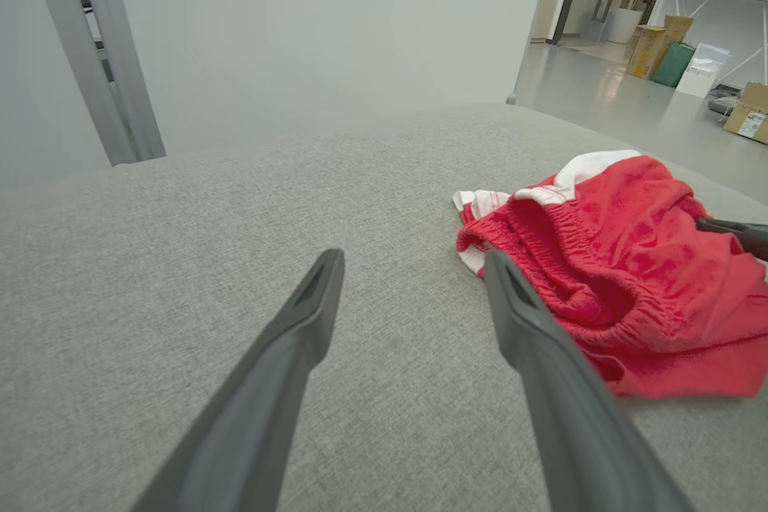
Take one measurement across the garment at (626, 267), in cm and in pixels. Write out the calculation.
Actual size ≈ 15.6 cm
Endpoints: (530, 185), (762, 384)
Apparent size = √((762 − 530)² + (384 − 185)²) = 306 px
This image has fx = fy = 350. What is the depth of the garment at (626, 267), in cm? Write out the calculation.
Depth = focal length × actual size / apparent size = 350 × 15.6 / 306 = 17.8 cm
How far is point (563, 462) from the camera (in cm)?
6.2
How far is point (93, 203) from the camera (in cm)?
22.6
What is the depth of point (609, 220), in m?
0.199
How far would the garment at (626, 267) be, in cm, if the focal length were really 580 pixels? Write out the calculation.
Depth = focal length × actual size / apparent size = 580 × 15.6 / 306 = 29.6 cm
